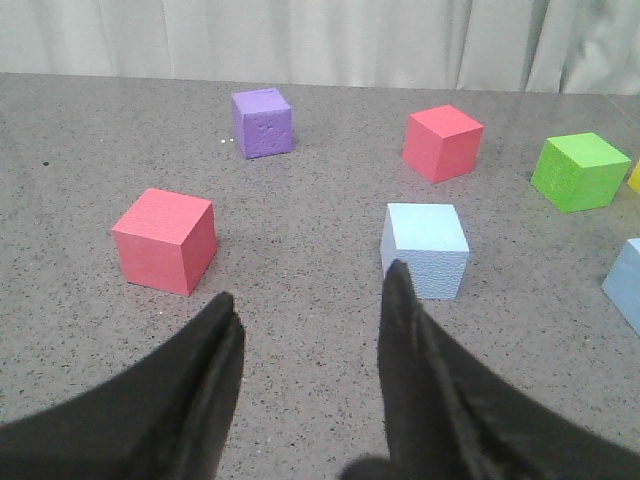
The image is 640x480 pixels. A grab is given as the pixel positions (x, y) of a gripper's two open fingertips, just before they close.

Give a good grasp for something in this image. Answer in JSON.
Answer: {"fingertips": [[228, 117], [295, 123]]}

